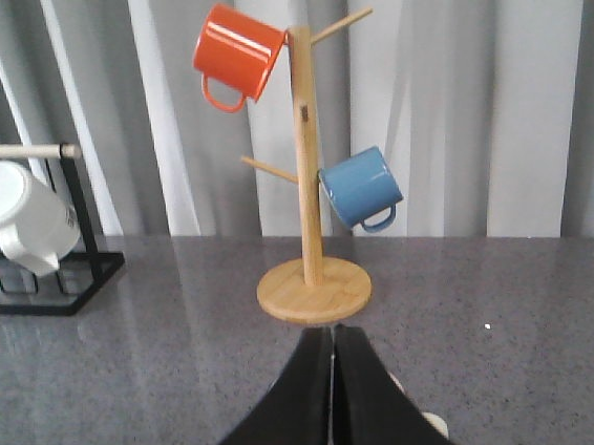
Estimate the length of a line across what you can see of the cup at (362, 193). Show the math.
Real span ≈ 6.8 cm
Opposite edges: (333, 208), (394, 178)
Span in pixels = √((394 - 333)² + (208 - 178)²) = 68 px
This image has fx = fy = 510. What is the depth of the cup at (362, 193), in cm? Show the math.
Distance = focal length · real span / span in pixels = 510 · 6.8 / 68 = 51.0 cm
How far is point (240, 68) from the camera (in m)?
0.48
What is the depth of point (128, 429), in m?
0.42
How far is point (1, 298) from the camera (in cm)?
59.5
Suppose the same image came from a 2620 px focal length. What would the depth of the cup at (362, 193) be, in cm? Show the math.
Distance = focal length · real span / span in pixels = 2620 · 6.8 / 68 = 262.0 cm
